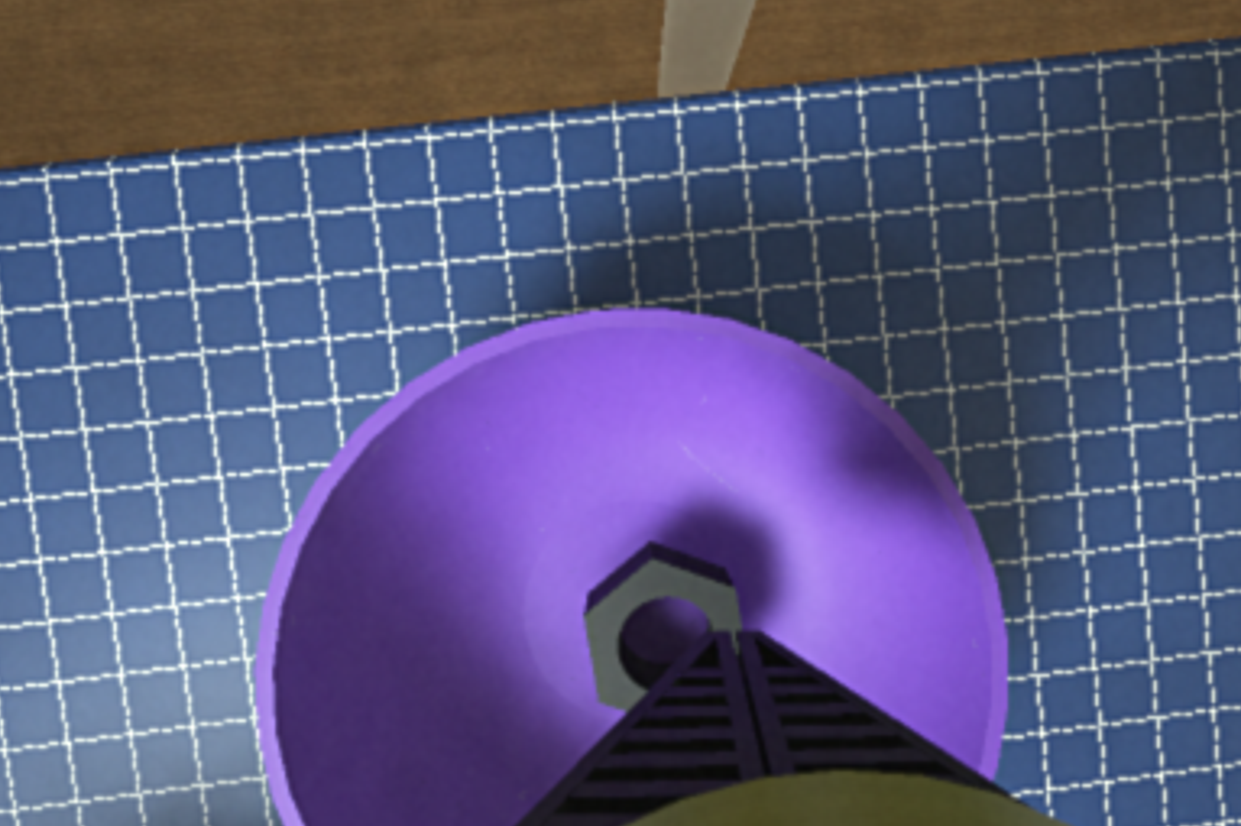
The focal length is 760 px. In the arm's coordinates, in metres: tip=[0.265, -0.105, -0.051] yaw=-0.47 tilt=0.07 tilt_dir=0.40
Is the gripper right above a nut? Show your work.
Nut: pixel (636, 587)
Where the gripper would land: (711, 600)
Error right in the image ~ -0.016 m
Error up in the image ~ 0.003 m
Image right, in the arm's axes = (cos(yaw), sin(yaw)) = (cos(-0.47), sin(-0.47)) = (0.892, -0.453)
Image up, in the arm's axes = (-sin(yaw), cos(yaw)) = (0.453, 0.892)
Move = error right * image right + error up * image up = -0.016 * (0.892, -0.453) + 0.003 * (0.453, 0.892) = (-0.013, 0.010) m
Target = tip + move = (0.265, -0.105) + (-0.013, 0.010) = (0.252, -0.095) m
Length of the move = sqrt((-0.013)**2 + 0.010**2) = 0.016 m
Lined up (within 0.02 m)? 0.016 < 0.02, so yes
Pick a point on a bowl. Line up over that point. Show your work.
Bowl: pixel (510, 542)
Where the gripper would land: (711, 600)
Error right in the image ~ -0.044 m
Error up in the image ~ 0.010 m
Image right, in the arm's axes = (cos(yaw), sin(yaw)) = (cos(-0.47), sin(-0.47)) = (0.892, -0.453)
Image up, in the arm's axes = (-sin(yaw), cos(yaw)) = (0.453, 0.892)
Move = error right * image right + error up * image up = -0.044 * (0.892, -0.453) + 0.010 * (0.453, 0.892) = (-0.035, 0.029) m
Target = tip + move = (0.265, -0.105) + (-0.035, 0.029) = (0.230, -0.076) m
Length of the move = sqrt((-0.035)**2 + 0.029**2) = 0.045 m
Lined up to begin with (within 0.02 m)? 0.045 >= 0.02, so no
